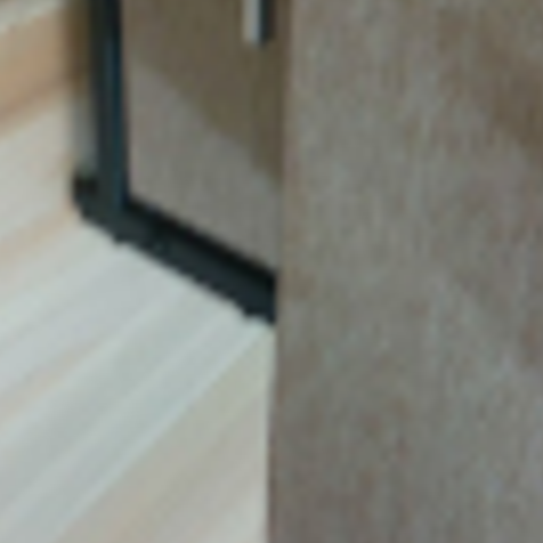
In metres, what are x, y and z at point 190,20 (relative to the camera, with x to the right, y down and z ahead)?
(-0.036, -0.083, 0.453)

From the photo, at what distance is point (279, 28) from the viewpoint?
42.4cm

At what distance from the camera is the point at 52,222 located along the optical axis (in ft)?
1.670

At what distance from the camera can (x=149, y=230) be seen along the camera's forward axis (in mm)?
492

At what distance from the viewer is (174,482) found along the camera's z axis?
2.112 ft

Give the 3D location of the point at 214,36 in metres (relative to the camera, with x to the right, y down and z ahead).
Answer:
(-0.025, -0.077, 0.447)

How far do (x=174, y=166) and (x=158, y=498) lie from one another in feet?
0.700

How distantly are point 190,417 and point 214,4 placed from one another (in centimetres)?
25.8

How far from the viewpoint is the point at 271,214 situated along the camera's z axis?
45.2cm

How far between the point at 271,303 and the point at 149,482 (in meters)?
0.199

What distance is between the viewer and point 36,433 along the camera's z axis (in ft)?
1.733

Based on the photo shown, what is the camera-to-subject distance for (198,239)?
479 millimetres

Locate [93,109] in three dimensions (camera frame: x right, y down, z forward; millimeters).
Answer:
(-90, -61, 514)

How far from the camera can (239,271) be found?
1.533 ft

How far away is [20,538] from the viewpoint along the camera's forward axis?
533 mm

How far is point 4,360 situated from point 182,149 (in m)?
0.120
